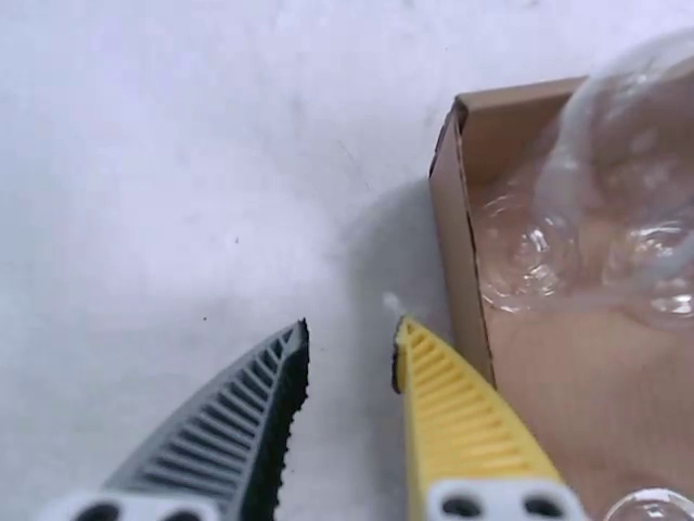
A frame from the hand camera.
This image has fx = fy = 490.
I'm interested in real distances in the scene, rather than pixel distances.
What's the spatial distance between pixel (120, 381) and pixel (94, 221)? 5.0 centimeters
How far is pixel (204, 163) from where the picture was taken? 15.7 centimeters
Where along the depth axis is pixel (296, 360), counting from the camera? 11.8 centimeters
Give me the range from the camera to pixel (666, 283). 14.6 centimeters
Range to pixel (94, 221)? 15.4 centimeters
How much distance separates the camera from pixel (583, 355)? 14.5 centimeters
Check: pixel (303, 59) nearer than 37 centimeters to camera? yes
